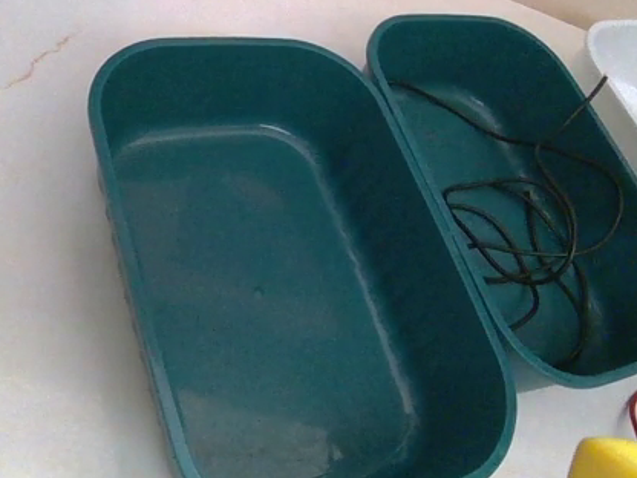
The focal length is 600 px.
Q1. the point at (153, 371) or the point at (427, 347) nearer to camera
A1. point at (153, 371)

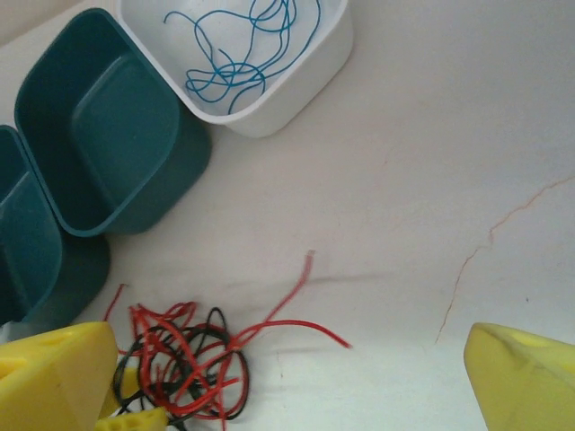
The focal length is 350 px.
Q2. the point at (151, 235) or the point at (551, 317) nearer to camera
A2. point at (551, 317)

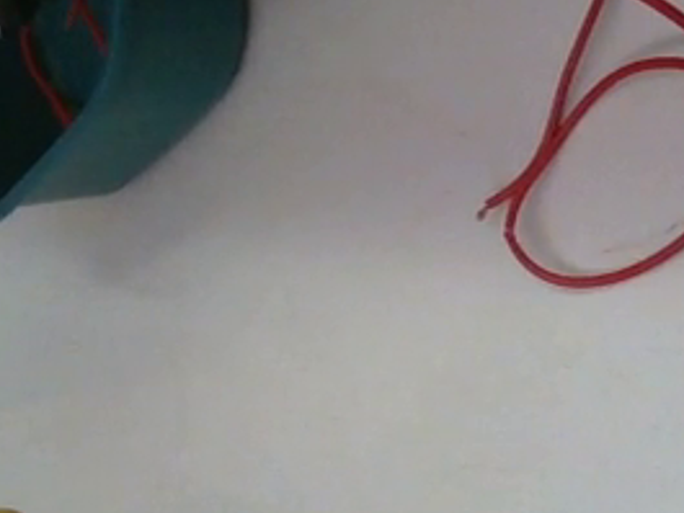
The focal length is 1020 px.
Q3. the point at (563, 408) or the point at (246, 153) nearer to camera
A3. point at (563, 408)

